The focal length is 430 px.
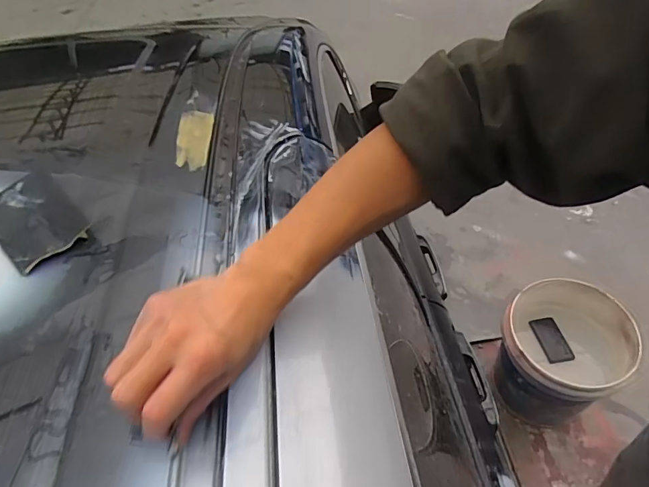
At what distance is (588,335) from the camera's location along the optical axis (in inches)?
47.73

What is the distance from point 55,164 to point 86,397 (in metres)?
0.324

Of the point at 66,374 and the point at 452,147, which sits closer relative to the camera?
the point at 452,147

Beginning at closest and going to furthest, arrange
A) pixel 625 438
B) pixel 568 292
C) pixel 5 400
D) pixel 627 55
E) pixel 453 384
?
pixel 627 55 → pixel 5 400 → pixel 453 384 → pixel 568 292 → pixel 625 438

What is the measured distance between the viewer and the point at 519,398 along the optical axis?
1172 mm

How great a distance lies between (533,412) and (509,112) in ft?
3.813

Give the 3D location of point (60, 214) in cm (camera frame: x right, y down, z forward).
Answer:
(-27.4, -3.1, 46.5)

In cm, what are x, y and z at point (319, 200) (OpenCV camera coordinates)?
(-0.3, -3.5, 34.1)

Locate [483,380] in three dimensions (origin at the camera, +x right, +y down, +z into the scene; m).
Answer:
(0.360, 0.308, 0.948)

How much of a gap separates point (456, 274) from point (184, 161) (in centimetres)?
203.8

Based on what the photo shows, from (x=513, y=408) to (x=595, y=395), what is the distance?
0.319 metres

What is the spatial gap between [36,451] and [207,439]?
112mm

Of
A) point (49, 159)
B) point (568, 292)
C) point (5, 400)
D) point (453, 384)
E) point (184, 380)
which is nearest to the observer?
point (184, 380)

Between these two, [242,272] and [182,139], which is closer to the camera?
[242,272]

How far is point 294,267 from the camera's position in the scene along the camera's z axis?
1.109ft

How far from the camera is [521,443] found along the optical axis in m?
1.226

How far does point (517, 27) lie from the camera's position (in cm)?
26.5

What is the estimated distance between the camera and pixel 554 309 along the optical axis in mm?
1190

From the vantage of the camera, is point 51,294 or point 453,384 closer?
point 51,294

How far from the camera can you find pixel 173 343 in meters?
0.287

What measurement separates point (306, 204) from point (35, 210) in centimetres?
31.3

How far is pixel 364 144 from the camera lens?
0.339 metres

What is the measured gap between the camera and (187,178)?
0.521m
